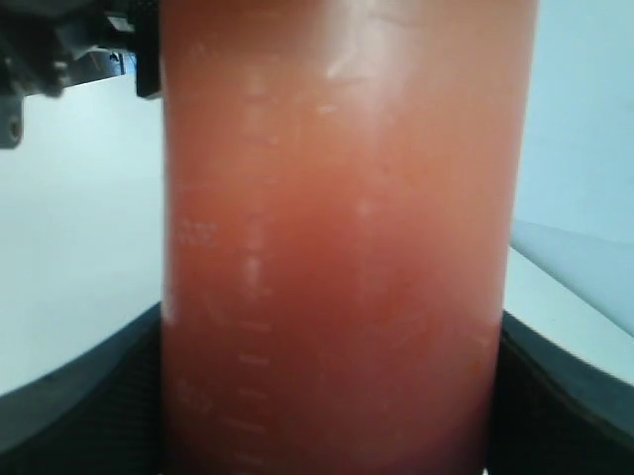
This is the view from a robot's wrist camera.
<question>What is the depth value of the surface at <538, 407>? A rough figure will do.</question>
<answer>8 cm.</answer>
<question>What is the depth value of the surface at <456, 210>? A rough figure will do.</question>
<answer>7 cm.</answer>
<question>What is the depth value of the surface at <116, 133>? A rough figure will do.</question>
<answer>69 cm.</answer>
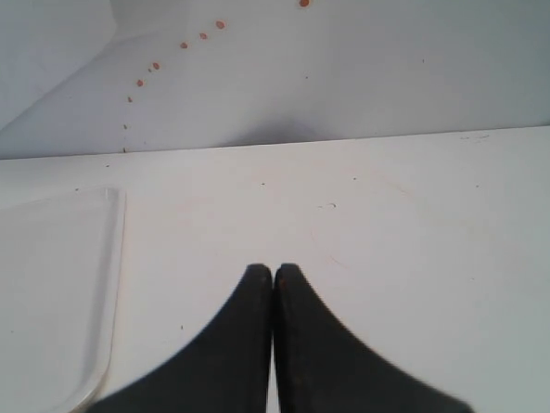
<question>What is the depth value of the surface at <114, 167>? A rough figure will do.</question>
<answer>50 cm.</answer>
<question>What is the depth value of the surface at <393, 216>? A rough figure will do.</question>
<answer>34 cm.</answer>
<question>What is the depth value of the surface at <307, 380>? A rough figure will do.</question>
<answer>6 cm.</answer>
